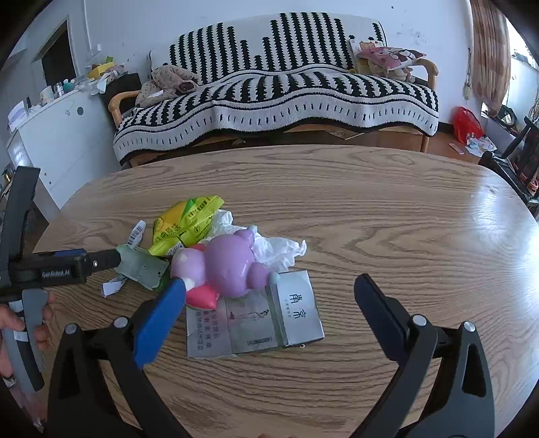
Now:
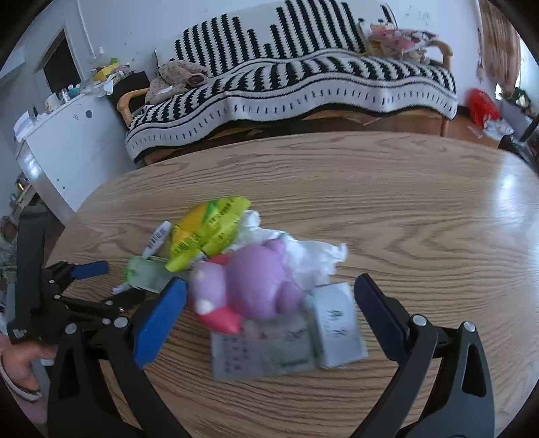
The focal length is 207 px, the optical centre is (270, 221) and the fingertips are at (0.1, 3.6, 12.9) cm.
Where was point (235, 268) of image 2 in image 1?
[212, 252]
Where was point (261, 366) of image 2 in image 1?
[229, 344]
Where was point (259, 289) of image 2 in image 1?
[234, 269]
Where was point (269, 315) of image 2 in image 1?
[241, 291]
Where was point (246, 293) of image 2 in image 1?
[222, 271]
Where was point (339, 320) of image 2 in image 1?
[299, 303]
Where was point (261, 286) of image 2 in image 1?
[235, 266]
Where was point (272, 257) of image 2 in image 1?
[243, 244]
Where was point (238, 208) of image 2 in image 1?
[213, 205]
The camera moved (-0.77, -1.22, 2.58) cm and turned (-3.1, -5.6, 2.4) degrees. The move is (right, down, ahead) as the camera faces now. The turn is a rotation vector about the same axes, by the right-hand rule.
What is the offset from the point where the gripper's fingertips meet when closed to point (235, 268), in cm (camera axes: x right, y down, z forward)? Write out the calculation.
Same point in image 1: (212, 252)
Lens distortion: small
Without the rotation = (212, 252) rotated by (3.1, 5.6, -2.4) degrees = (235, 242)
Shift in y = 242 - 268 = -26 px
Pixels from centre = 242 - 221 = 21 px
Depth = (focal length * move down - pixels from centre * move ahead) / shift = (207 * (-1.22) - 21 * 2.58) / (-26) = (-252.54 - 54.18) / (-26) = -306.72 / (-26) = 11.8 cm
Right of the camera: about -2.1 cm
Down from the camera: about 2.8 cm
Offset = (right, down, depth) - fingertips = (-2.1, 2.8, 11.8) - (0.1, 3.6, 12.9) = (-2.2, -0.8, -1.1) cm
Is that point where the fingertips would close? maybe
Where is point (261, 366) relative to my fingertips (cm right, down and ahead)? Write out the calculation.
Same point in image 1: (229, 344)
Lens distortion: too large to triangulate
Depth by eye: about 11.4 cm
Right of the camera: about -0.6 cm
Down from the camera: about 9.8 cm
Offset = (right, down, depth) - fingertips = (-0.6, 9.8, 11.4) - (0.1, 3.6, 12.9) = (-0.7, 6.2, -1.5) cm
Is that point where the fingertips would close? no
